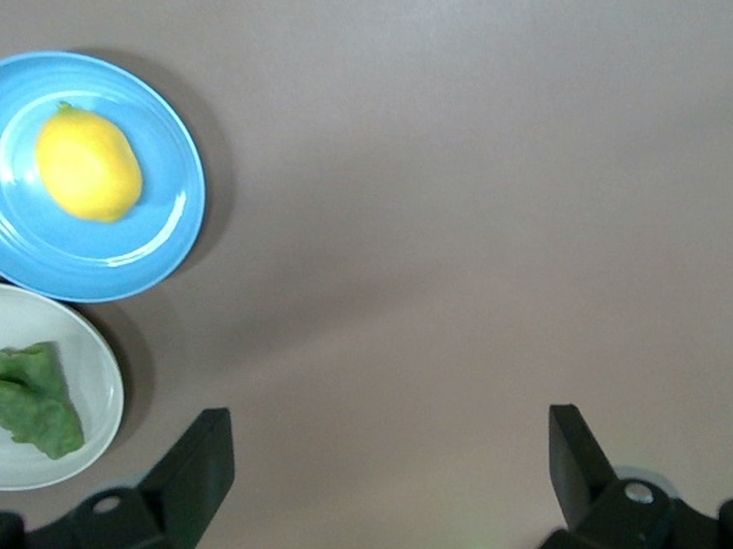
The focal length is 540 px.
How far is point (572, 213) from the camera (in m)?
0.485
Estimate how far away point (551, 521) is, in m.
0.576
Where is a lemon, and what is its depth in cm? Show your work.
Position in the image: (88, 167)
Edge pixels: (57, 202), (119, 128)
Apparent size = sqrt((119 - 57)^2 + (202 - 128)^2) = 97 px
True size: about 6.8 cm
Distance = focal length * true size / apparent size = 540 * 6.8 / 97 = 37.9 cm
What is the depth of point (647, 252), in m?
0.502
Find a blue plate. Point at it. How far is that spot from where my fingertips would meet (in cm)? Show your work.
Where the fingertips would meet: pixel (392, 413), depth: about 16.4 cm
Blue plate: pixel (67, 257), depth: about 44.8 cm
Ahead = object depth - fingertip depth = 44.8 - 16.4 = 28.4 cm
Right of the fingertips: about -29.1 cm
Down from the fingertips: about -2.6 cm
Total distance = sqrt(ahead^2 + right^2 + down^2) = sqrt(28.4^2 + (-29.1)^2 + (-2.6)^2) = 40.7 cm
